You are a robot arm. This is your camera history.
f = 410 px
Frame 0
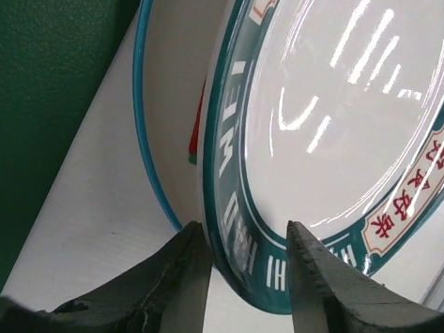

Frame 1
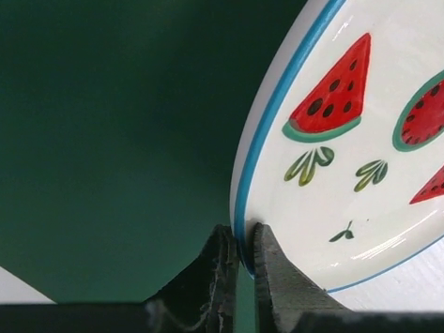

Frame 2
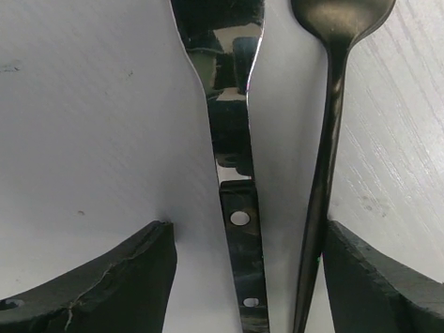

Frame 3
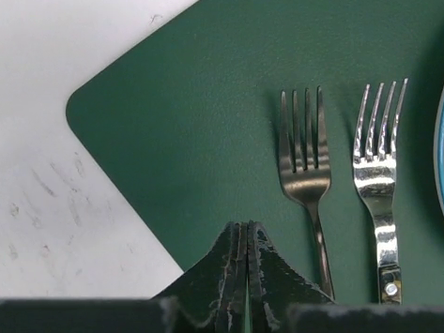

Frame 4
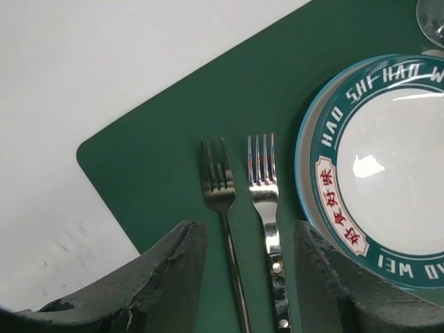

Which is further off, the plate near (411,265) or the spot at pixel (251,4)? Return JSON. {"result": "spot at pixel (251,4)"}
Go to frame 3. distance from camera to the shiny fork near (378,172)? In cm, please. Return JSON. {"result_cm": 21.6}
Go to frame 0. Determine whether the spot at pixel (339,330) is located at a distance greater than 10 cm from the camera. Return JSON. {"result": false}
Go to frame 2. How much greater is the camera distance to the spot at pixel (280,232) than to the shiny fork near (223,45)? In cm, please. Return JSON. {"result_cm": 4.2}
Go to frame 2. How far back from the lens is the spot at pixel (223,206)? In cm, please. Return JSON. {"result_cm": 13.6}
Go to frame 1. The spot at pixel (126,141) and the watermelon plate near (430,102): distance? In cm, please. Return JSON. {"result_cm": 13.7}
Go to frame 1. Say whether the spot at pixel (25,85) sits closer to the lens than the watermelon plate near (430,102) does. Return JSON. {"result": false}
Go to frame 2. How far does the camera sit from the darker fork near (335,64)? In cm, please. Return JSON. {"result_cm": 11.1}
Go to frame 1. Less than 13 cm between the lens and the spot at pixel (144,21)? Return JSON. {"result": false}
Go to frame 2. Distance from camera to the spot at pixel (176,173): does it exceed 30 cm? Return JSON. {"result": false}
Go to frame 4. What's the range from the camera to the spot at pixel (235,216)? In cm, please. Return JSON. {"result_cm": 34.5}
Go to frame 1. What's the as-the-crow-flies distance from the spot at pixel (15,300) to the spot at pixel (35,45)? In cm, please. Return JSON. {"result_cm": 14.4}
